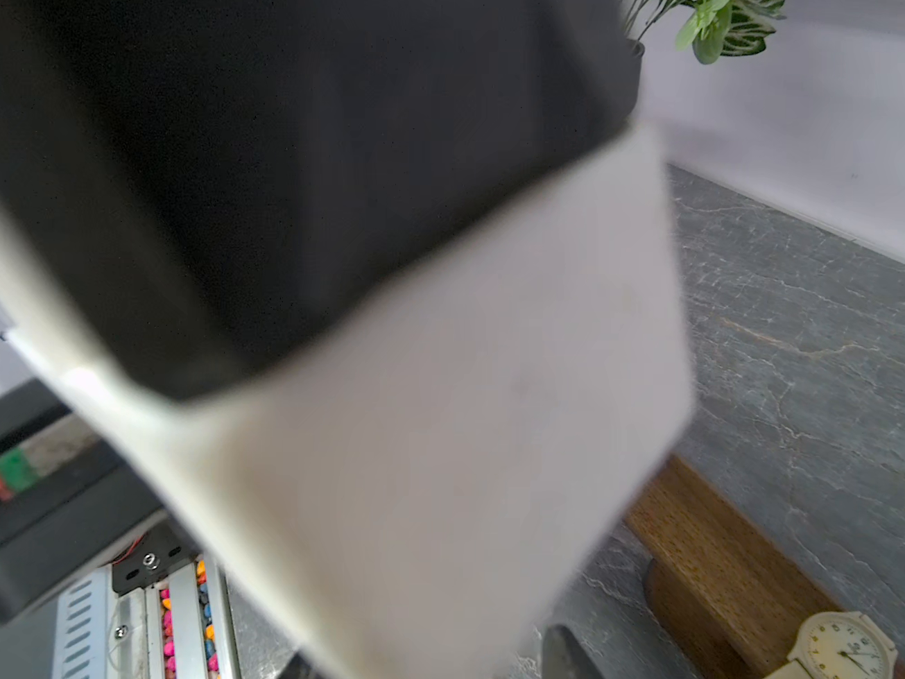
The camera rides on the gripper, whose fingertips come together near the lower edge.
- The cream watch at (840, 659) on the left side of the tool? Reply YES or NO.
- NO
- The wooden stand at (729, 596) on the left side of the tool? Reply YES or NO.
- NO
- Advance the TCP 15 centimetres along its approach direction: would it remain short of the cream watch at (840, 659)? Reply YES or NO.
- NO
- How far should the end effector advance along its axis to be level with the wooden stand at (729, 596)? Tell me briefly.
- That'd be 10.3 centimetres.
